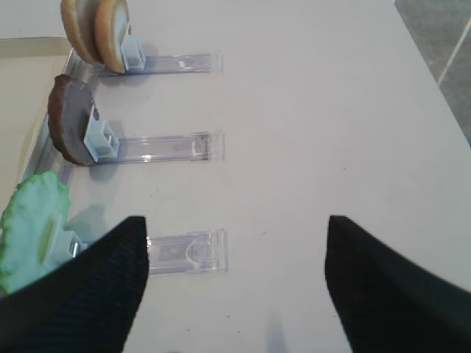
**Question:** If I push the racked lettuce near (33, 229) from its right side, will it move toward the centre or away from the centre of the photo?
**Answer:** Away from the centre

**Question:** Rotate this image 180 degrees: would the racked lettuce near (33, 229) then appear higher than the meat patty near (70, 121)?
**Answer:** Yes

